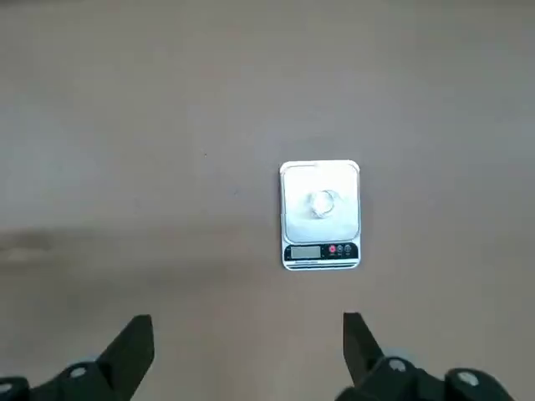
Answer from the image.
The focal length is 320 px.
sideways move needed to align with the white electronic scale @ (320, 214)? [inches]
4.0 right
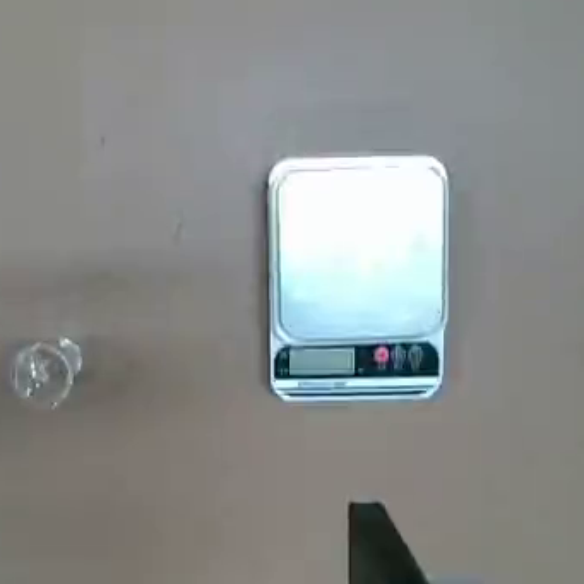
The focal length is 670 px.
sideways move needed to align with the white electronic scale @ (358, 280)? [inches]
5.5 right
